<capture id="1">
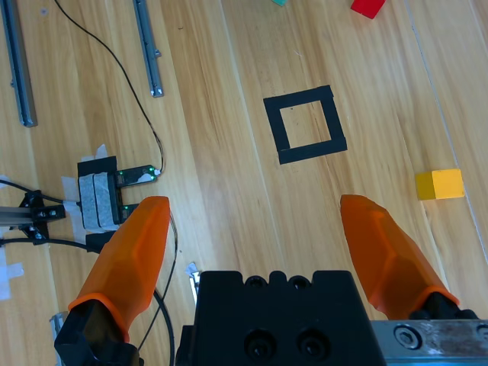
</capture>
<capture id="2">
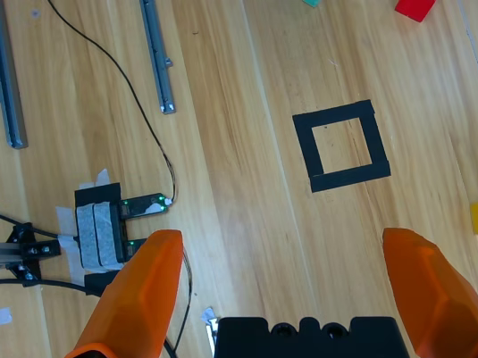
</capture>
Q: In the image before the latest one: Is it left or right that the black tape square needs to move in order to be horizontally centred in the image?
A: left
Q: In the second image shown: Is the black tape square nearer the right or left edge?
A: right
